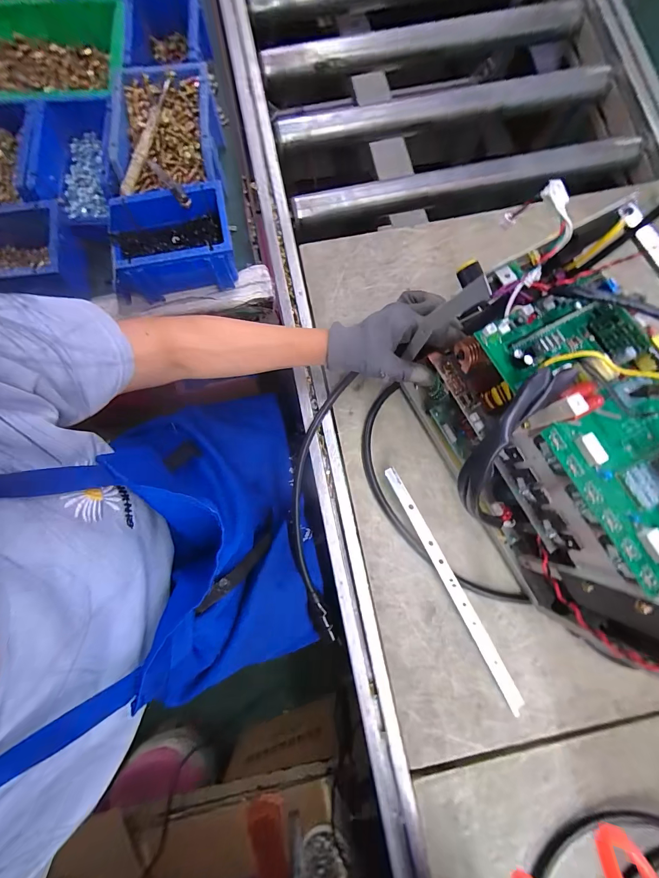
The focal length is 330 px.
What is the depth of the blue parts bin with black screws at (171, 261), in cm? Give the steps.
Edges: (111, 256), (231, 235)
Real size: about 15.6 cm
Apparent size = sqrt((231 - 111)^2 + (256 - 235)^2) = 122 px
Distance from the camera = focal length * real size / apparent size = 330 * 15.6 / 122 = 42.2 cm
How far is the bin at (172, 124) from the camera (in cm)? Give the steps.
Edges: (165, 67), (165, 188)
Real size: about 16.3 cm
Apparent size = 188 - 67 = 121 px
Distance from the camera = focal length * real size / apparent size = 330 * 16.3 / 121 = 44.5 cm
